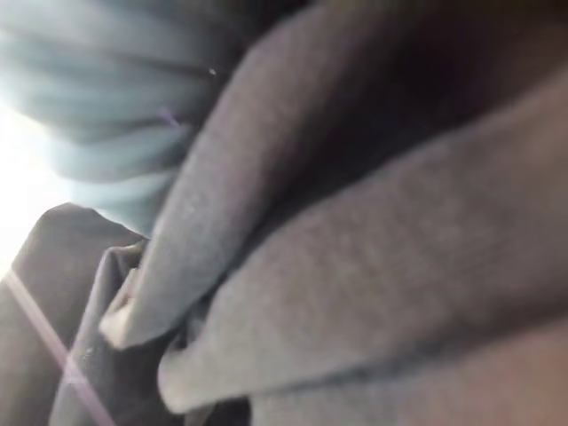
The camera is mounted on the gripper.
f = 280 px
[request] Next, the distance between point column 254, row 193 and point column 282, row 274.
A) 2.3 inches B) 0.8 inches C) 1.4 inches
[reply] B) 0.8 inches
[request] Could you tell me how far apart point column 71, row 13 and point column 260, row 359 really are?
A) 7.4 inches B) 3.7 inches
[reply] B) 3.7 inches
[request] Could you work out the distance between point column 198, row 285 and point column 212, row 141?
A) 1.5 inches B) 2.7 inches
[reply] A) 1.5 inches
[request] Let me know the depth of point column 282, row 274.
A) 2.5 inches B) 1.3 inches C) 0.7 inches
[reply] A) 2.5 inches
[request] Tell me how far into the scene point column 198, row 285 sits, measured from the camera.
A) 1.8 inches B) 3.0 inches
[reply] B) 3.0 inches
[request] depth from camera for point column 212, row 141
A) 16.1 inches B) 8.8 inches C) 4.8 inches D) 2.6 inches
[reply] D) 2.6 inches
